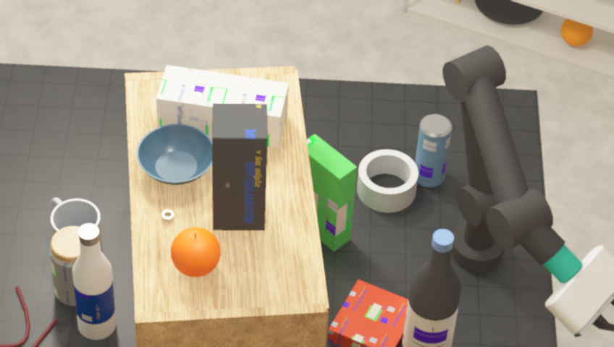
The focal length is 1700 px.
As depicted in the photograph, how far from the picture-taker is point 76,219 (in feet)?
9.156

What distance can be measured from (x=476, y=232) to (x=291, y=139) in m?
0.380

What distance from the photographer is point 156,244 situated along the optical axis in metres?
2.419

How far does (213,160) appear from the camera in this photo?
2.328 m

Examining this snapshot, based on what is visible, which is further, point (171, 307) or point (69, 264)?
point (69, 264)

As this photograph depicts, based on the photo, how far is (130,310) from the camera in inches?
107.02

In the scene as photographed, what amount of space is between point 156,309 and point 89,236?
0.756 ft

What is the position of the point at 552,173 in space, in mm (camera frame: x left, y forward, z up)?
(-551, 3818, 1)

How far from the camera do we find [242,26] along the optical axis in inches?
161.23

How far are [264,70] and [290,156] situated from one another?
18.4 centimetres

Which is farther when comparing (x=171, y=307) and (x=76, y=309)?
(x=76, y=309)

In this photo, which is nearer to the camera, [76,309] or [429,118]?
[76,309]

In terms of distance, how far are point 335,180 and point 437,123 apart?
0.242 meters

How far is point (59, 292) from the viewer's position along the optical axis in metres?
2.702

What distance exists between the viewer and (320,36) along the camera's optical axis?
4082 mm

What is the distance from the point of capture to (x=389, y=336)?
2.666 m

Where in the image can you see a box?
(331,191)

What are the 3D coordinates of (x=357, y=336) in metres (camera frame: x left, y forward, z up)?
(-0.079, 2.663, -0.255)
